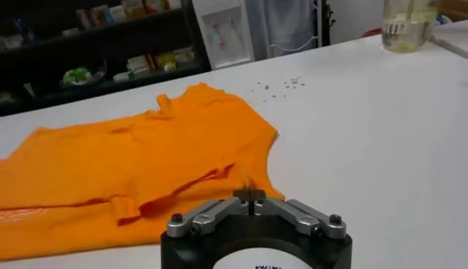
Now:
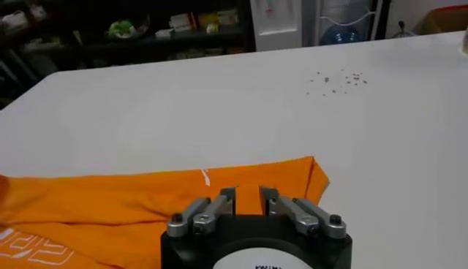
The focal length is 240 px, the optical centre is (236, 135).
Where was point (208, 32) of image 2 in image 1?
[166, 70]
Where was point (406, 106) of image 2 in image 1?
[341, 99]
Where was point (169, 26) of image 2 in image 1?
[127, 69]
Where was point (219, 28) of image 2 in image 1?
[176, 66]
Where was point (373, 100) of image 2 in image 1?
[311, 99]
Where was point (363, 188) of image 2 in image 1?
[306, 182]
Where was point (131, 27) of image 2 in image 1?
[87, 73]
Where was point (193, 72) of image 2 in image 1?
[137, 100]
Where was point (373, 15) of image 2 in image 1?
[316, 39]
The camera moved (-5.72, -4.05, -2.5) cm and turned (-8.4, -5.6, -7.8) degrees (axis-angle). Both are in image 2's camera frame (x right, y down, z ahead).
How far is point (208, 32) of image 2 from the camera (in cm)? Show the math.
Match in image 1: (166, 70)
Lens distortion: small
With the camera's turn undone = (166, 70) rotated by (8.4, 5.6, 7.8) degrees = (200, 25)
Parallax in x = 200 − 208 = -8 px, too small to triangulate
Depth by eye ≈ 170.0 cm
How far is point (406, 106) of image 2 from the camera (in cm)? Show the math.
Match in image 1: (341, 99)
Lens distortion: small
With the camera's turn undone = (341, 99) rotated by (8.4, 5.6, 7.8) degrees = (381, 77)
Parallax in y = 77 − 106 = -29 px
Pixels from centre = 77 − 135 = -58 px
Depth = (focal length × move down − pixels from centre × move ahead) / parallax = (240 × (-4.05) − (-58) × (-2.5)) / (-29) = (-972 − 145) / (-29) = -1117 / (-29) = 38.5 cm
